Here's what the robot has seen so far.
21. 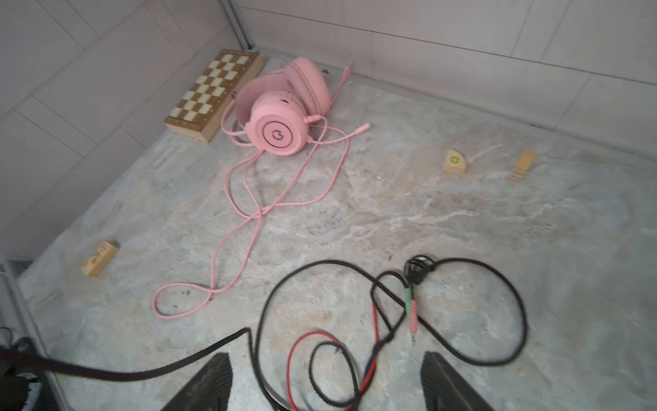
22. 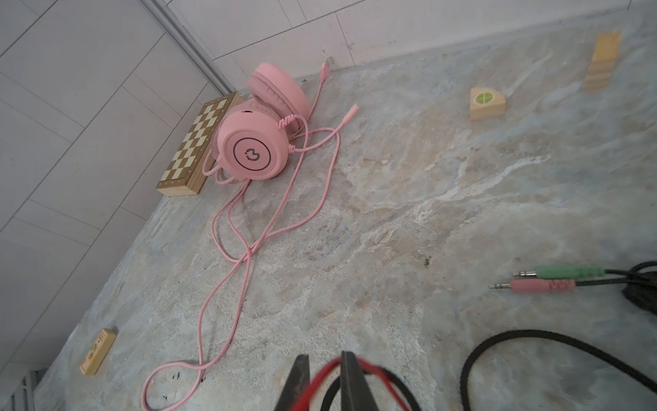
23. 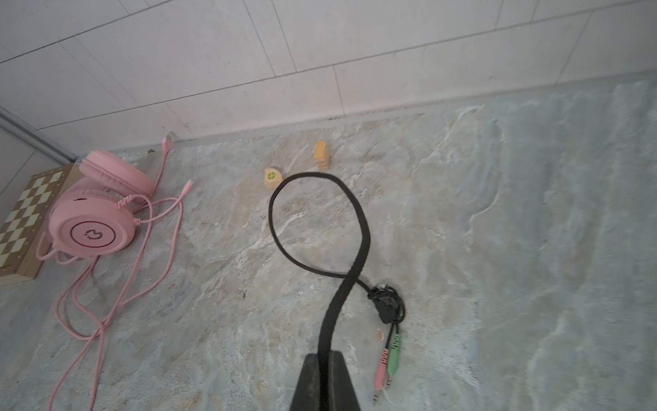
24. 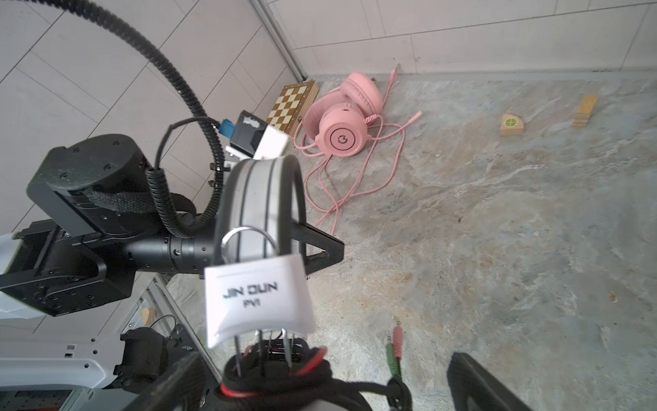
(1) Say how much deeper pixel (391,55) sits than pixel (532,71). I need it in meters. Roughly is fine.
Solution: 0.15 m.
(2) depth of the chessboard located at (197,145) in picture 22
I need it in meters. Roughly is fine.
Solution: 0.54 m.
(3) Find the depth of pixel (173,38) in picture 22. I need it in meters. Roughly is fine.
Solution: 0.61 m.
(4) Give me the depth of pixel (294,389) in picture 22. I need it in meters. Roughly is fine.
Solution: 0.07 m.
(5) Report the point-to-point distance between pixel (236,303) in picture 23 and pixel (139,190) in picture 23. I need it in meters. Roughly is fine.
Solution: 0.27 m.
